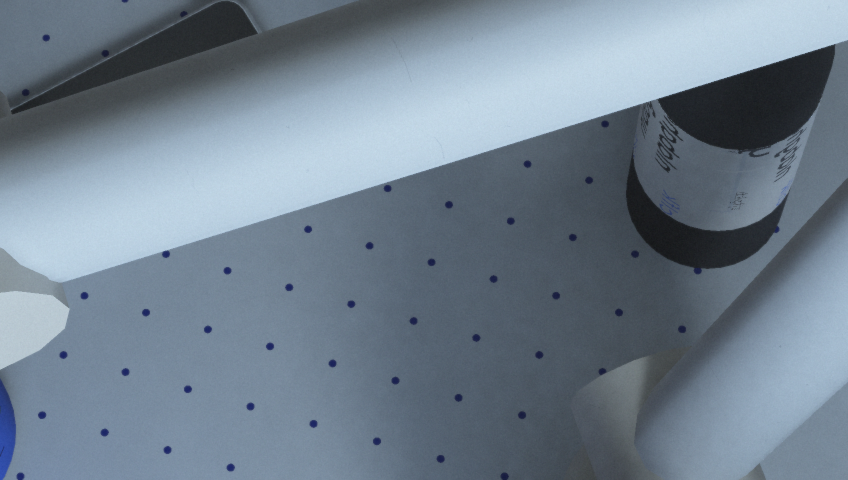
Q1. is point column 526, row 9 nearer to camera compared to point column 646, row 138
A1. yes

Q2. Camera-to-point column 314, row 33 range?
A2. 57.1 centimetres

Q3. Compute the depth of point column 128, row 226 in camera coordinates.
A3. 58.3 centimetres

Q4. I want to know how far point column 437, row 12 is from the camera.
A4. 55.9 centimetres

